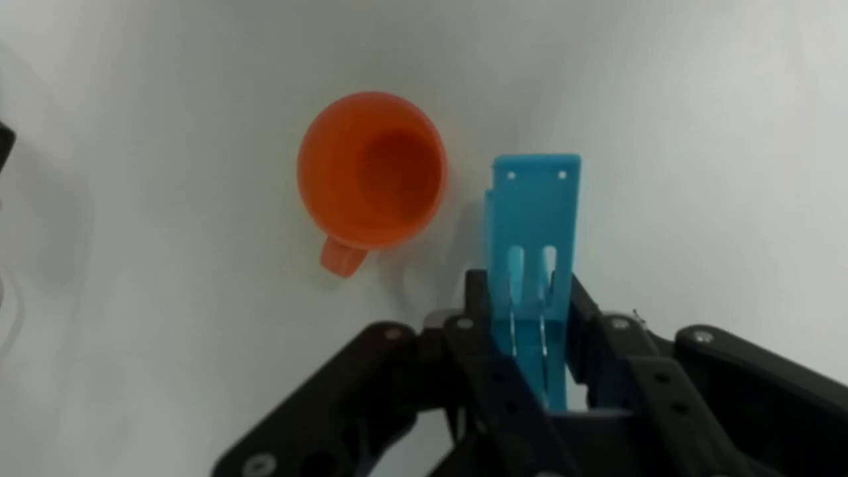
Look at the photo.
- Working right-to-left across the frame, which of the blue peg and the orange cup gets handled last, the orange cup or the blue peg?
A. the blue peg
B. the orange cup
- B.
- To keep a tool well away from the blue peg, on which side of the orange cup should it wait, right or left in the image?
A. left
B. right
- A.
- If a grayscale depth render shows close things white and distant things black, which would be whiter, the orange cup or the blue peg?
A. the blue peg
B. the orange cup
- A.
